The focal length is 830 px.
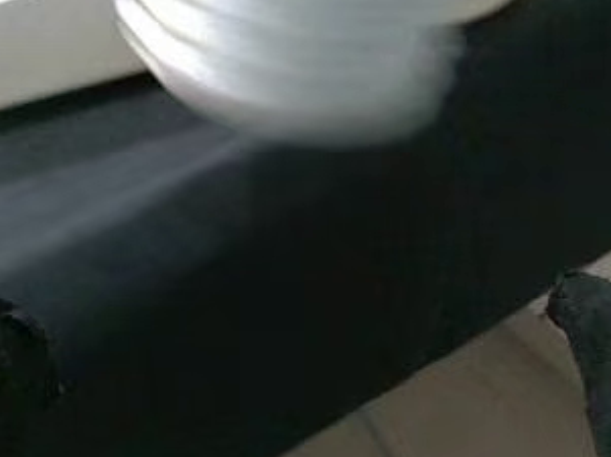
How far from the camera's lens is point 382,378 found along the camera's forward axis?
0.779 feet

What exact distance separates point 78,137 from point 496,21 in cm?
11.8

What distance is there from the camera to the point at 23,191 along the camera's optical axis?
0.697 feet

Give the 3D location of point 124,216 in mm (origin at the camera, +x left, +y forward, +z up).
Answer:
(45, 200, 3)

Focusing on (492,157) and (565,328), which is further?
(492,157)

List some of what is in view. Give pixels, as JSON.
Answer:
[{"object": "leg", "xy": [301, 7]}]

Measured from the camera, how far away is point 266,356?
0.21 meters

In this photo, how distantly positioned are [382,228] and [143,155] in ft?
0.21

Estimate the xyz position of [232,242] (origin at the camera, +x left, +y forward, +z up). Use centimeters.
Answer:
(1.8, 19.6, -0.3)

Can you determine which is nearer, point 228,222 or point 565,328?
point 565,328

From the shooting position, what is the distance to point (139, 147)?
8.56 inches

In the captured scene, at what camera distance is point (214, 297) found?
0.656 feet

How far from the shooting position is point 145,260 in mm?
192

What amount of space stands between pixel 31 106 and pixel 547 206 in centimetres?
15.2

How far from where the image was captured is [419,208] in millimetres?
213

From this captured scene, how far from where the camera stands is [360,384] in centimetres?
23.4
